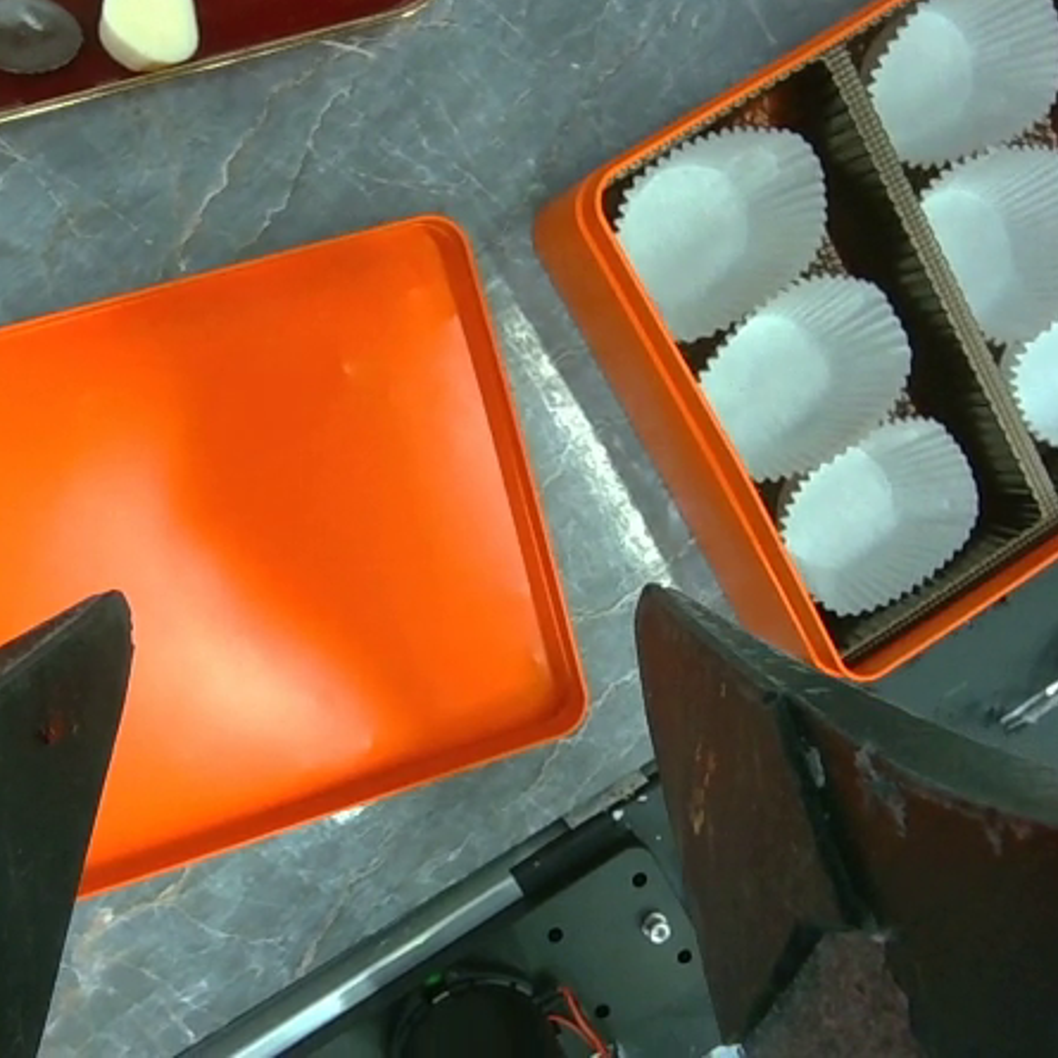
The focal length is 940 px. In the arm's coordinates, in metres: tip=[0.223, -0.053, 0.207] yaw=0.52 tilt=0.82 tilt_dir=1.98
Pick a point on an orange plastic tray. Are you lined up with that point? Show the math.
Orange plastic tray: pixel (269, 450)
Where the gripper would land if it went straight down: (326, 505)
Offset right in the image: about -0.021 m
Offset up in the image: about 0.020 m
Image right, in the arm's axes = (cos(yaw), sin(yaw)) = (cos(0.52), sin(0.52)) = (0.868, 0.497)
Image up, in the arm's axes = (-sin(yaw), cos(yaw)) = (-0.497, 0.868)
Move = offset right * image right + offset up * image up = -0.021 * (0.868, 0.497) + 0.020 * (-0.497, 0.868) = (-0.028, 0.007) m
Goal = tip + move = (0.223, -0.053) + (-0.028, 0.007) = (0.195, -0.046) m
Length of the move = sqrt((-0.028)^2 + 0.007^2) = 0.029 m
Lined up (within 0.02 m)? 0.029 >= 0.02, so no
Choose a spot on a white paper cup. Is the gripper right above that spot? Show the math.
White paper cup: pixel (809, 374)
Where the gripper would land if it went straight down: (326, 505)
Offset right in the image: about 0.188 m
Offset up in the image: about 0.048 m
Image right, in the arm's axes = (cos(yaw), sin(yaw)) = (cos(0.52), sin(0.52)) = (0.868, 0.497)
Image up, in the arm's axes = (-sin(yaw), cos(yaw)) = (-0.497, 0.868)
Move = offset right * image right + offset up * image up = 0.188 * (0.868, 0.497) + 0.048 * (-0.497, 0.868) = (0.139, 0.135) m
Goal = tip + move = (0.223, -0.053) + (0.139, 0.135) = (0.362, 0.082) m
Length of the move = sqrt(0.139^2 + 0.135^2) = 0.194 m
Lined up (within 0.02 m)? 0.194 >= 0.02, so no
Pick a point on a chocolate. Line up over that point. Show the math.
Chocolate: pixel (22, 34)
Where the gripper would land if it went straight down: (326, 505)
Offset right in the image: about -0.097 m
Offset up in the image: about 0.155 m
Image right, in the arm's axes = (cos(yaw), sin(yaw)) = (cos(0.52), sin(0.52)) = (0.868, 0.497)
Image up, in the arm's axes = (-sin(yaw), cos(yaw)) = (-0.497, 0.868)
Move = offset right * image right + offset up * image up = -0.097 * (0.868, 0.497) + 0.155 * (-0.497, 0.868) = (-0.161, 0.086) m
Goal = tip + move = (0.223, -0.053) + (-0.161, 0.086) = (0.062, 0.033) m
Length of the move = sqrt((-0.161)^2 + 0.086^2) = 0.183 m
Lined up before the move (within 0.02 m)? 0.183 >= 0.02, so no
